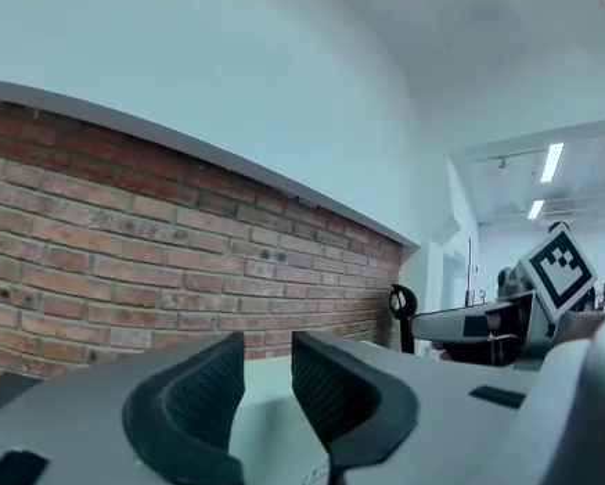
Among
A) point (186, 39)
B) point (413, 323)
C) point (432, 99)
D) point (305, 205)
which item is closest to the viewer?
point (413, 323)

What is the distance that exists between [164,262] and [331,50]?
119.6 cm

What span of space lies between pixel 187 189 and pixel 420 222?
1.438 m

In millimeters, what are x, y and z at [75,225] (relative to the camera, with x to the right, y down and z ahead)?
(-534, -32, 323)

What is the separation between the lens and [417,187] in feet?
4.525

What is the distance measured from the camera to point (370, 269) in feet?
3.837

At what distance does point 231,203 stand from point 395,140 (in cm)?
110.8

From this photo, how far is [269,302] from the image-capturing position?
71.2 cm

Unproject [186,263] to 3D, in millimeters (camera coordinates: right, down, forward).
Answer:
(-319, 64, 521)

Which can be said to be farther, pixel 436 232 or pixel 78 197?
pixel 436 232

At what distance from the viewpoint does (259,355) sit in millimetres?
680

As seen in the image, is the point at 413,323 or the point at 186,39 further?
the point at 186,39

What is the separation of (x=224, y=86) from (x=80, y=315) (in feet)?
2.333

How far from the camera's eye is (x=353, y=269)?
1057mm

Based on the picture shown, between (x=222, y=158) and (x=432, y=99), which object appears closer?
(x=222, y=158)

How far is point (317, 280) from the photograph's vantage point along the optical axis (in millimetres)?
878

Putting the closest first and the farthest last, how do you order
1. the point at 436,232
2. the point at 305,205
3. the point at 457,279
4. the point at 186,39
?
the point at 186,39
the point at 305,205
the point at 436,232
the point at 457,279

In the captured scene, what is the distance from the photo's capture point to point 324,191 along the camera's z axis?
71.0cm

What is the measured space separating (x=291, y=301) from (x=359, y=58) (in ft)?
4.634

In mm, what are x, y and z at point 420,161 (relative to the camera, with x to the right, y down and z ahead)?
(910, -596, 1457)

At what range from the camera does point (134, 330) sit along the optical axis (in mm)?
419

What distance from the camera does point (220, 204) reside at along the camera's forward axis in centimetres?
59.3

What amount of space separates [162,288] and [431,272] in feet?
5.061
